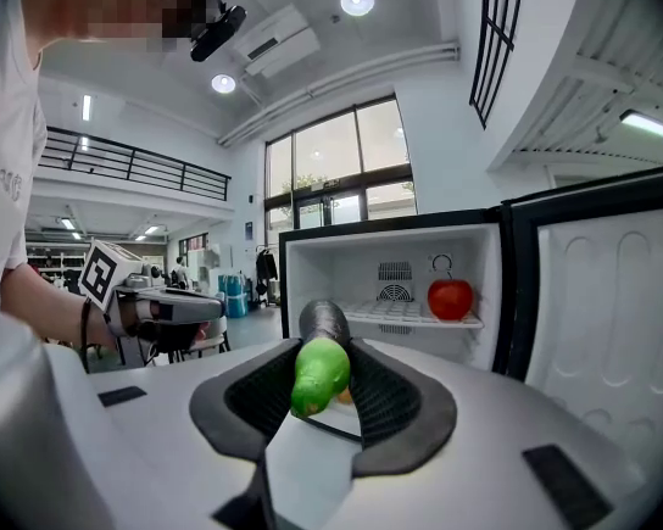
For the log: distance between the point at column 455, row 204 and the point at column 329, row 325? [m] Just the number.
3.03

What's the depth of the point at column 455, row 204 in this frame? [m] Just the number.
2.35

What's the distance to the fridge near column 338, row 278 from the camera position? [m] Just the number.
0.55

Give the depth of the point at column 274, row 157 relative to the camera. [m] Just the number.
4.09

